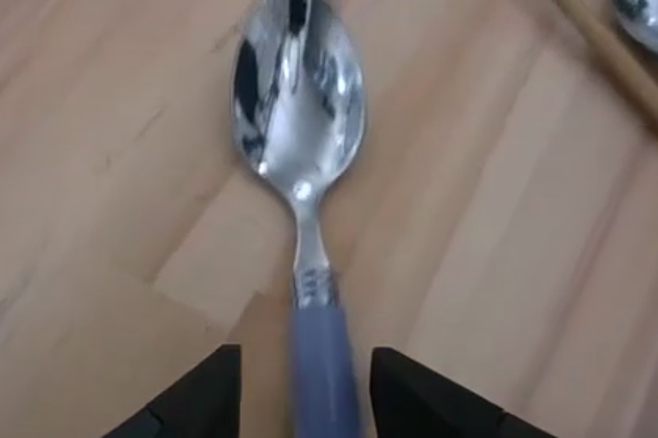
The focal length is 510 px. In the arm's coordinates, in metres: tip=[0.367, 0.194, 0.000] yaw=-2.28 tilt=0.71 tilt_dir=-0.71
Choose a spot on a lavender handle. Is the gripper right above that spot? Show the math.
Lavender handle: pixel (330, 416)
Going straight down, the gripper lands at: (315, 376)
Error right in the picture ≈ 0.003 m
Error up in the picture ≈ -0.008 m
Picture right, in the arm's axes = (cos(yaw), sin(yaw)) = (cos(-2.28), sin(-2.28)) = (-0.651, -0.759)
Picture up, in the arm's axes = (-sin(yaw), cos(yaw)) = (0.759, -0.651)
Move = error right · picture right + error up · picture up = 0.003 · (-0.651, -0.759) + (-0.008) · (0.759, -0.651) = (-0.008, 0.003) m
New position = tip + move = (0.367, 0.194) + (-0.008, 0.003) = (0.359, 0.197) m
Distance to move = √((-0.008)² + 0.003²) = 0.009 m
Lined up (within 0.02 m)? 0.009 < 0.02, so yes
